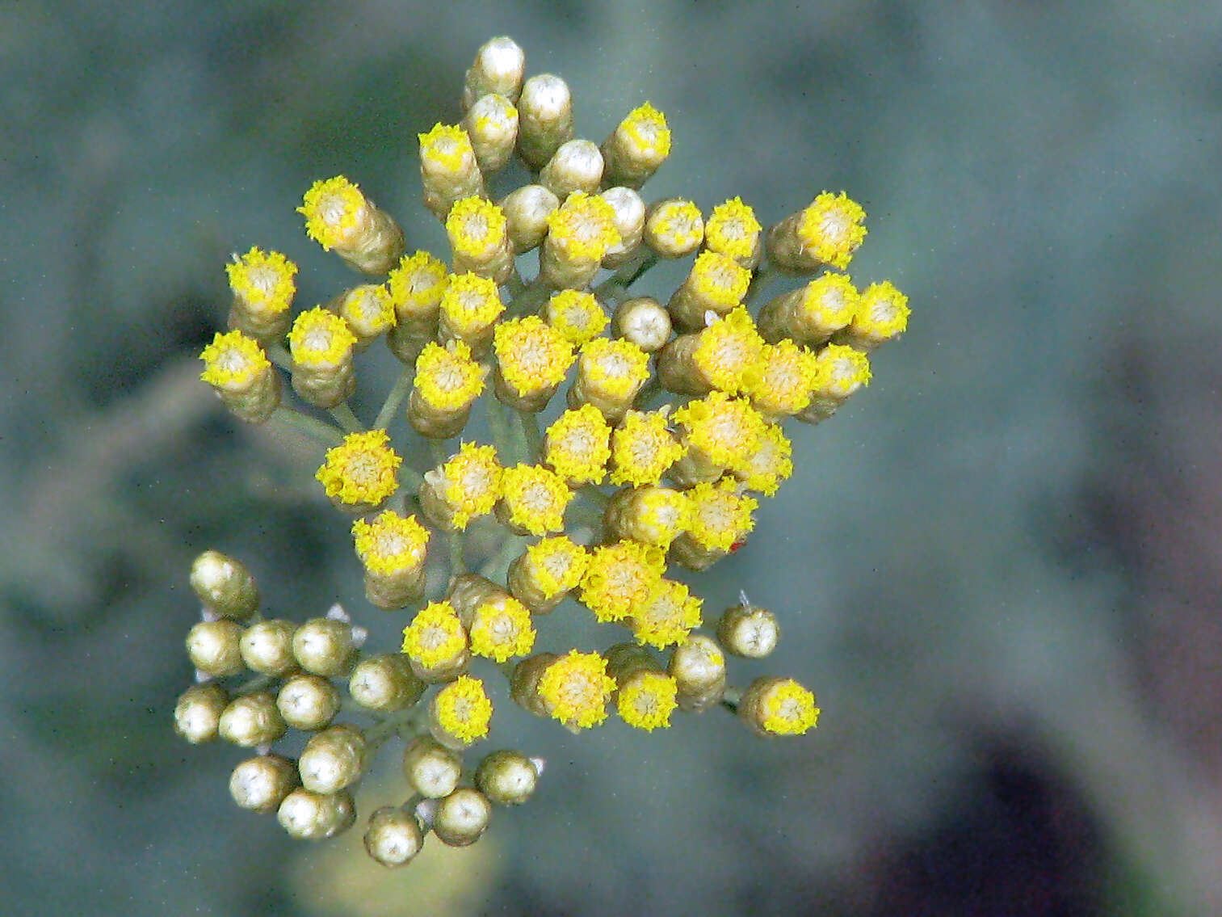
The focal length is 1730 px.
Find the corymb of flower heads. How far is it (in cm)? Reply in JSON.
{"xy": [522, 457], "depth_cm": 8.9}
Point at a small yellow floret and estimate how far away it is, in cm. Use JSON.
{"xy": [621, 578], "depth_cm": 8.3}
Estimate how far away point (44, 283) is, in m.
0.08
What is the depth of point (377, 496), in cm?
8.4
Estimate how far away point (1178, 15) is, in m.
0.09
